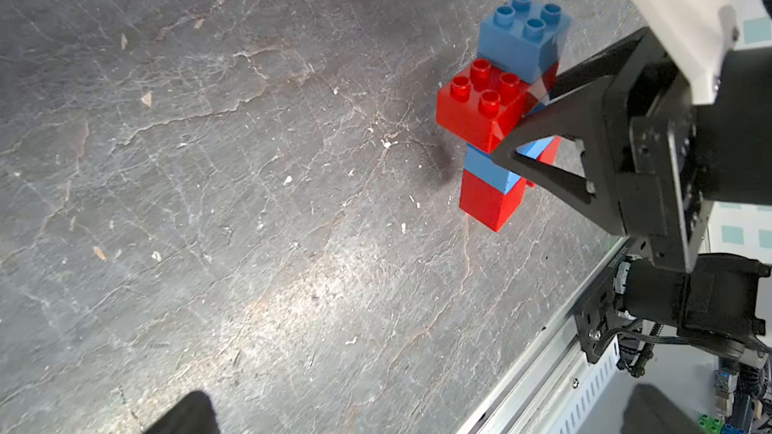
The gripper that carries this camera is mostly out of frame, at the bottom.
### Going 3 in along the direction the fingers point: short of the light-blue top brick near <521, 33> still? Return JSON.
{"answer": true}

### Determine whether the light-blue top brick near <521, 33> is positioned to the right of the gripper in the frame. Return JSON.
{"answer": true}

